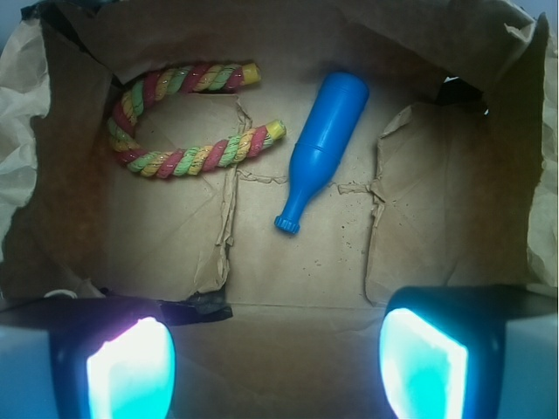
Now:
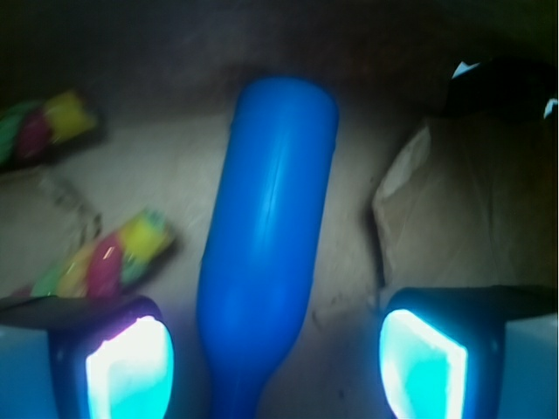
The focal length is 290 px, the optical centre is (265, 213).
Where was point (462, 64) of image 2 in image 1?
[448, 76]
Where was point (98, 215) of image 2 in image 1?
[251, 120]
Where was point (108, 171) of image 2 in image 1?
[258, 102]
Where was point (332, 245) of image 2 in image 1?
[355, 157]
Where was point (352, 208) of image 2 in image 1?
[370, 141]
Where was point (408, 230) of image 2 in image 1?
[396, 158]
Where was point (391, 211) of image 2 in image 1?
[389, 146]
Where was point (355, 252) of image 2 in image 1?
[366, 163]
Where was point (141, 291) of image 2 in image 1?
[263, 158]
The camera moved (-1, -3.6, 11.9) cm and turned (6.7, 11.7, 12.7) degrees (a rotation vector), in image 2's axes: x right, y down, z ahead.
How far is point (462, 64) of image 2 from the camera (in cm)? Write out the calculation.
Same point in image 1: (448, 76)
Lens distortion: too large to triangulate
Depth by eye ≈ 9.8 cm
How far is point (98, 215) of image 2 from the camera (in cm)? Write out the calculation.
Same point in image 1: (251, 120)
Lens distortion: small
With the camera's turn undone = (251, 120) rotated by (-6.7, -11.7, -12.7) degrees = (175, 165)
Shift in x = 175 − 98 = 77 px
Pixels from centre = 175 − 265 = -90 px
Depth = (focal length × move right − pixels from centre × move ahead) / shift = (290 × (-1) − (-90) × 11.9) / 77 = (-290 − (-1071)) / 77 = 781 / 77 = 10.1 cm
